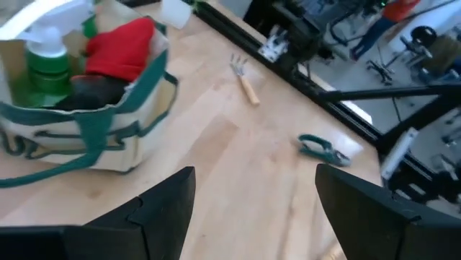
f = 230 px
By how much should the gripper move forward to bring its tips level with the spray bottle near (47, 61)? No need to be exact.
Answer: ~0.11 meters
State the up/down offset of the spray bottle near (47, 61) from the gripper's pointing line in the gripper frame. No need to be exact.
Answer: 0.04 meters up
Does aligning the hand with the spray bottle near (47, 61) involve moving right? Answer yes or no.
Answer: no
